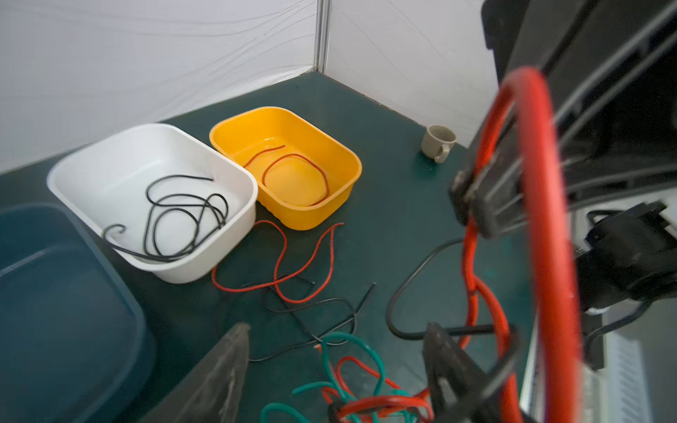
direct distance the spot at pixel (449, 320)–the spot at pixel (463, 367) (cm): 28.9
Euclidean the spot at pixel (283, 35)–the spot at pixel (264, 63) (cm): 9.0
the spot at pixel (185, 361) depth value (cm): 24.5
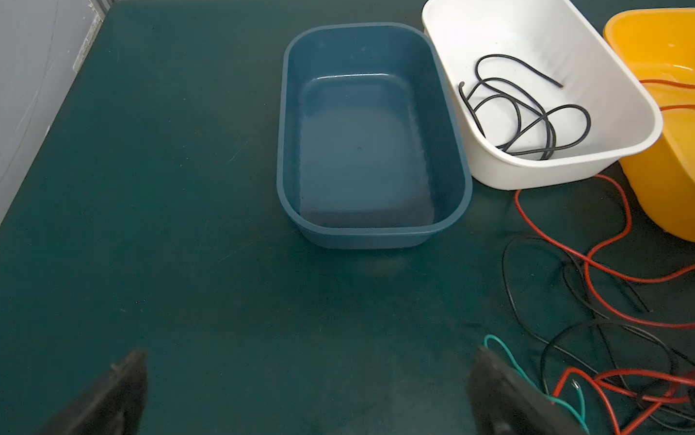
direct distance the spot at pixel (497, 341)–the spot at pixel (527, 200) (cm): 13.7
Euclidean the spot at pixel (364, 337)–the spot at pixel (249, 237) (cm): 13.9
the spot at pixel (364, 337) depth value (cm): 29.3
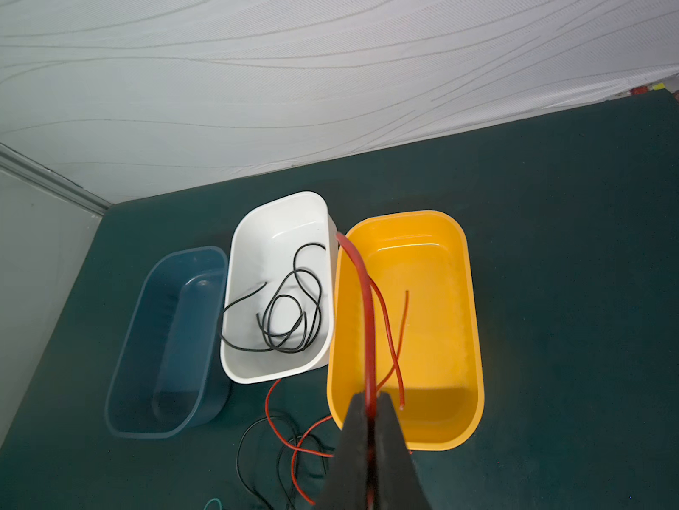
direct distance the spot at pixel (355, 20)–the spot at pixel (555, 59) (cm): 28.9
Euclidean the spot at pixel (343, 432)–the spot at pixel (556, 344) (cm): 33.9
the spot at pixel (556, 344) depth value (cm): 30.3
